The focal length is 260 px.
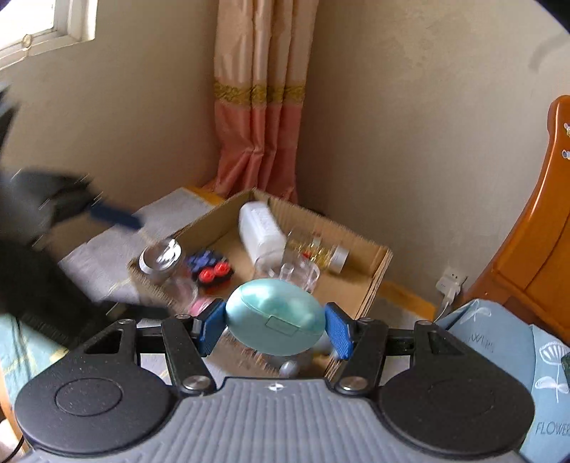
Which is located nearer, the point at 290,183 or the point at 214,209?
the point at 214,209

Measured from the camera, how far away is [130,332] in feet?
0.254

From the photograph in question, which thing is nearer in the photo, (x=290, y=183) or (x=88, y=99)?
(x=88, y=99)

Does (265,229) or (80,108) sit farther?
(80,108)

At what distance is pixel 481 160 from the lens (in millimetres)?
568

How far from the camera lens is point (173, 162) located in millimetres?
718

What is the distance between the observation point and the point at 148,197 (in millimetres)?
709

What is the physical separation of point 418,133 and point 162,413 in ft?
2.794

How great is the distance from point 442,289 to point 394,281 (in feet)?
0.690

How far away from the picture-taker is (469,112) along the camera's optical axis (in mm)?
530

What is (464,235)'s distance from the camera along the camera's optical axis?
0.702m

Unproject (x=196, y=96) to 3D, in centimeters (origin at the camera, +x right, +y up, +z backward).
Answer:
(-22.1, 41.7, -64.4)

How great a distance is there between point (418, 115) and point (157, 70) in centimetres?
72.5

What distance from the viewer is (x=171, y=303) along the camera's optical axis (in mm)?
251

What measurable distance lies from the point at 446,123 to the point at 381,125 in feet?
0.701

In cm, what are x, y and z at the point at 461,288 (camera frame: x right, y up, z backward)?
(65.6, -15.4, -77.1)

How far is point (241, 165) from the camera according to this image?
28.75 inches

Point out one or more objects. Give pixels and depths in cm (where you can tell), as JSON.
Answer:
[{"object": "white plug", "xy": [451, 284], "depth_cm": 77.0}, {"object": "metal cap", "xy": [159, 262], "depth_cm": 26.2}, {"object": "teal egg-shaped case", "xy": [273, 320], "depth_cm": 12.3}, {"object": "white bottle", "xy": [260, 228], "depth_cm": 35.8}, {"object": "shallow cardboard box", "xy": [374, 271]}, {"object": "gold-filled tube", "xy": [320, 251], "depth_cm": 40.9}]
